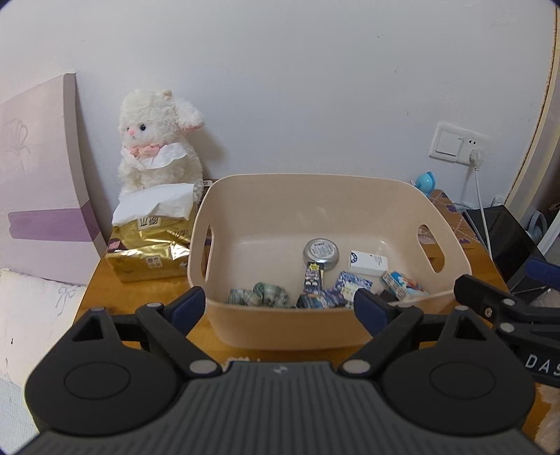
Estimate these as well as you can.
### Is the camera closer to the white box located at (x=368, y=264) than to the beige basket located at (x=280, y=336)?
No.

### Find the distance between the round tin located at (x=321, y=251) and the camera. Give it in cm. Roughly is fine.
~38 centimeters.

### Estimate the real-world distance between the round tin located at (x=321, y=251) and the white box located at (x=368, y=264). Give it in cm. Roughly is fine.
~7 centimeters.

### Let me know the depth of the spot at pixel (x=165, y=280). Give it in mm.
~349 millimeters.

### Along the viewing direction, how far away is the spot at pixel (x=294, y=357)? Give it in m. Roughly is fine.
~0.28 meters.

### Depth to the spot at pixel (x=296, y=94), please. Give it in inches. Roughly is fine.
~17 inches.

